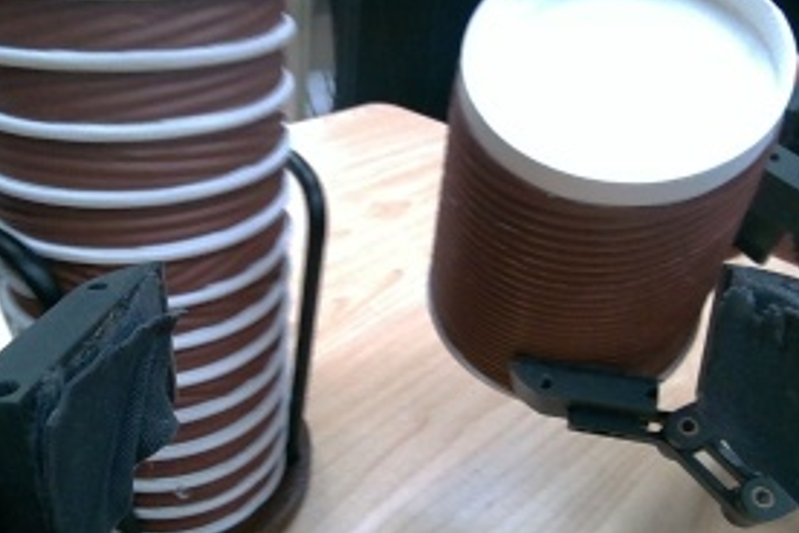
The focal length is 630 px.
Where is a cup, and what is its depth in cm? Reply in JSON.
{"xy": [626, 62], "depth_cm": 13.7}
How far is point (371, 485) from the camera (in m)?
0.26
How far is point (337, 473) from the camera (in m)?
0.26
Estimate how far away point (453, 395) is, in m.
0.30
